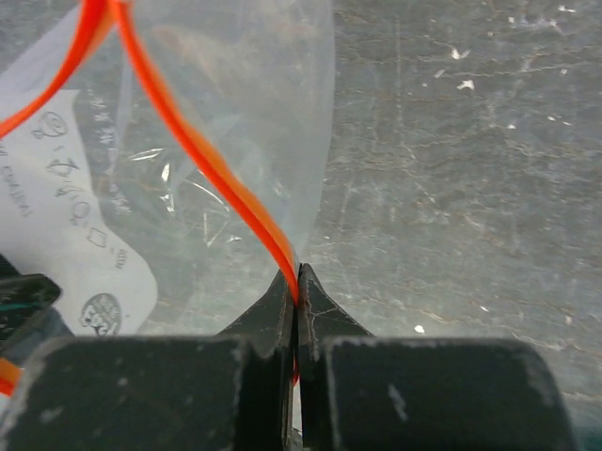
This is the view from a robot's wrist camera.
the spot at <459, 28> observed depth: 27.7 cm
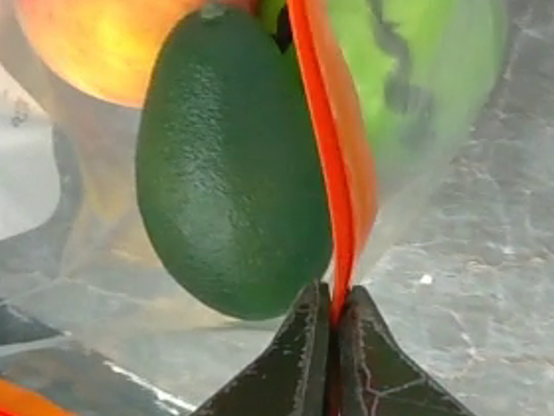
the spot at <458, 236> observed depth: 34.8 cm
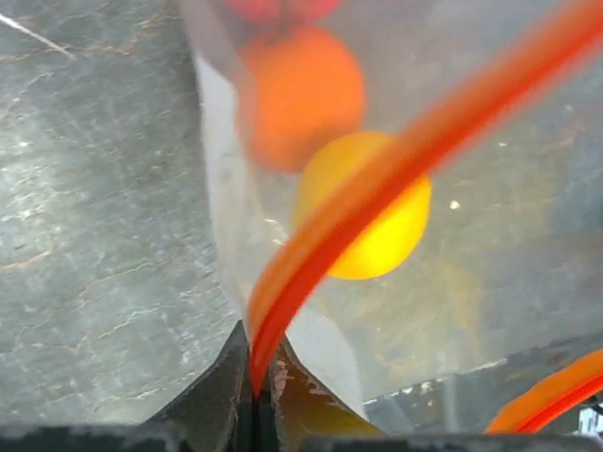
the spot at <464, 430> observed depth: 47.0 cm
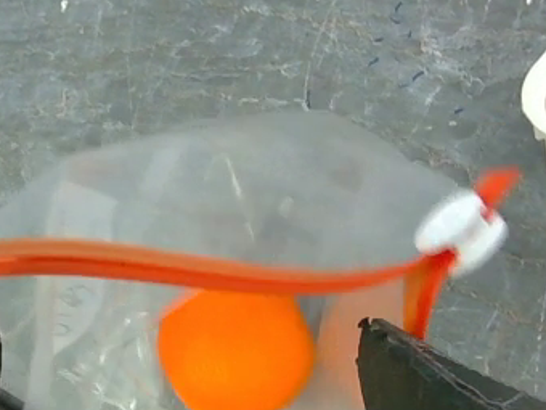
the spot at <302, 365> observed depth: 31.1 cm
